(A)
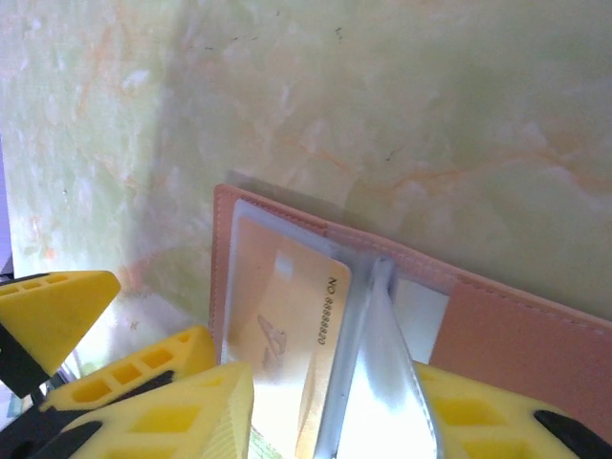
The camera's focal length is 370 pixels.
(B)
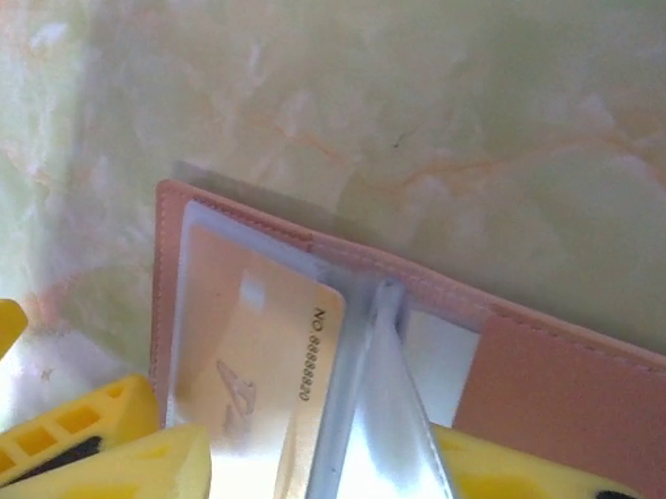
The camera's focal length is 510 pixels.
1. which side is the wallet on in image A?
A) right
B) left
A) right
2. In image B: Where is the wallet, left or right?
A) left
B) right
B) right
